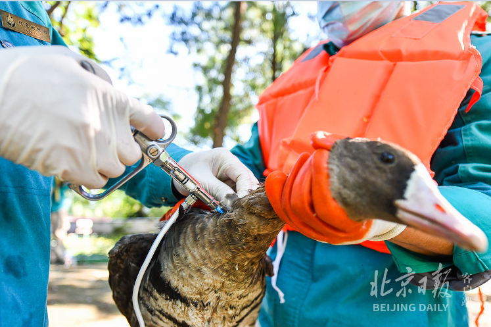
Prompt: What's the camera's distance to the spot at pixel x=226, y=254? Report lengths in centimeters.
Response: Seen from the camera, the spot at pixel x=226, y=254 lies at a depth of 33.7 centimeters.

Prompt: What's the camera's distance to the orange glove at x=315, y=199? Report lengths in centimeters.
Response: Seen from the camera, the orange glove at x=315, y=199 lies at a depth of 25.1 centimeters.

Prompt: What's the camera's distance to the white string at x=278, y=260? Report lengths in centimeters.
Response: Seen from the camera, the white string at x=278, y=260 lies at a depth of 46.2 centimeters.

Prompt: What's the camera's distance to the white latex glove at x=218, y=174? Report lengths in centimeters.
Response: Seen from the camera, the white latex glove at x=218, y=174 lies at a depth of 42.2 centimeters.

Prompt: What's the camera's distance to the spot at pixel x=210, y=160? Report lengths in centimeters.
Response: Seen from the camera, the spot at pixel x=210, y=160 lies at a depth of 42.1 centimeters.

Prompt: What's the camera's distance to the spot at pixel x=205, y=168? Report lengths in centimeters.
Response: Seen from the camera, the spot at pixel x=205, y=168 lies at a depth of 41.2 centimeters.

